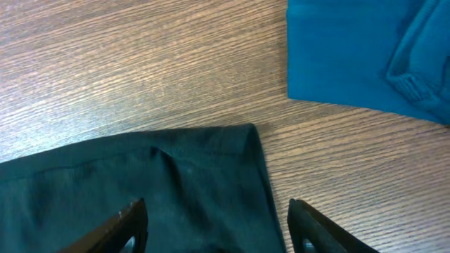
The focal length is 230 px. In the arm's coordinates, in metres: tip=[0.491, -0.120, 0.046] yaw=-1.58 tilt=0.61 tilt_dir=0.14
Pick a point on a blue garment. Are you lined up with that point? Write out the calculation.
Blue garment: at (369, 45)
Where the gripper would land if it went straight down: (231, 194)
Error right in the image ≈ 0.087 m
Error up in the image ≈ 0.092 m
Image right, in the arm's axes = (cos(yaw), sin(yaw)) = (cos(-1.58), sin(-1.58)) = (-0.009, -1.000)
Image up, in the arm's axes = (-sin(yaw), cos(yaw)) = (1.000, -0.009)
Move = error right · image right + error up · image up = 0.087 · (-0.009, -1.000) + 0.092 · (1.000, -0.009) = (0.091, -0.088) m
Target = tip + move = (0.491, -0.120) + (0.091, -0.088) = (0.582, -0.208) m
Length of the move = √(0.091² + (-0.088)²) = 0.127 m
Lined up (within 0.02 m)? 0.127 ≥ 0.02, so no
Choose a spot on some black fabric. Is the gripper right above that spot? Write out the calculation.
Black fabric: at (194, 171)
Where the gripper would land if it went straight down: (231, 194)
Error right in the image ≈ -0.024 m
Error up in the image ≈ 0.014 m
Image right, in the arm's axes = (cos(yaw), sin(yaw)) = (cos(-1.58), sin(-1.58)) = (-0.009, -1.000)
Image up, in the arm's axes = (-sin(yaw), cos(yaw)) = (1.000, -0.009)
Move = error right · image right + error up · image up = -0.024 · (-0.009, -1.000) + 0.014 · (1.000, -0.009) = (0.014, 0.024) m
Target = tip + move = (0.491, -0.120) + (0.014, 0.024) = (0.505, -0.096) m
Length of the move = √(0.014² + 0.024²) = 0.028 m
Lined up (within 0.02 m)? 0.028 ≥ 0.02, so no
